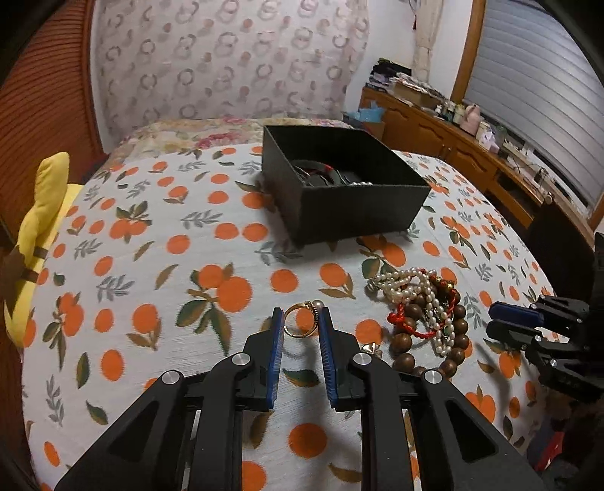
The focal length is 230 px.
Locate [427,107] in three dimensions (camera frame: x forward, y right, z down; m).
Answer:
(1.323, 0.977, -1.154)

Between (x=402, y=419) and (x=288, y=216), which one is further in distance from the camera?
(x=288, y=216)

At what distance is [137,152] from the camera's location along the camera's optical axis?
29.59 inches

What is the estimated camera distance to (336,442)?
98 mm

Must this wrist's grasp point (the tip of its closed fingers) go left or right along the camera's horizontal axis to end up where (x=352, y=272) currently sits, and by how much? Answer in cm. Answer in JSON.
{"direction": "right", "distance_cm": 4.0}

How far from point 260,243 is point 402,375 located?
0.14 metres

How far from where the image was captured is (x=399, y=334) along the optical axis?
137mm

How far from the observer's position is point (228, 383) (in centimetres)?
6.5

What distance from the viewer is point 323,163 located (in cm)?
27.0

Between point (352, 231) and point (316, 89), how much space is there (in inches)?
82.75

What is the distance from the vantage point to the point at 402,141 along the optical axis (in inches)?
61.03

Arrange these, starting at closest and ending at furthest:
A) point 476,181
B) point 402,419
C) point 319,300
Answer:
point 402,419, point 319,300, point 476,181

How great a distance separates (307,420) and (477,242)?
28.7cm

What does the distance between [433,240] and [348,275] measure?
12.3 cm

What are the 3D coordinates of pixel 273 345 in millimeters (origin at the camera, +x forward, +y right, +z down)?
(90, -12, 36)

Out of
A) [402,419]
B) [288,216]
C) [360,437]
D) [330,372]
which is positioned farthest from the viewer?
[288,216]

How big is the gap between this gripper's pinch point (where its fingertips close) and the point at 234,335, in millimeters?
43

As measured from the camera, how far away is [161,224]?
182 millimetres

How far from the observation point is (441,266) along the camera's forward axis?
200 mm

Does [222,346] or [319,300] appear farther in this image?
[319,300]

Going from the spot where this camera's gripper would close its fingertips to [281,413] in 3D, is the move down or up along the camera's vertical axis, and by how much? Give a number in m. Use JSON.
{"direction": "down", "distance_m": 0.051}

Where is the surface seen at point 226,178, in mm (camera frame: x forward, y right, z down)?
(239, -84, -88)

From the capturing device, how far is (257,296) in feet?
0.50

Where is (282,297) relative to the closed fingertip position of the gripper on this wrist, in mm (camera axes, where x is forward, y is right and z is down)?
(25, -12, -7)

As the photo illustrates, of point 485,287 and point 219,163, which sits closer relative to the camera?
point 485,287

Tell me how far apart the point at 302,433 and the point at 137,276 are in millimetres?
156
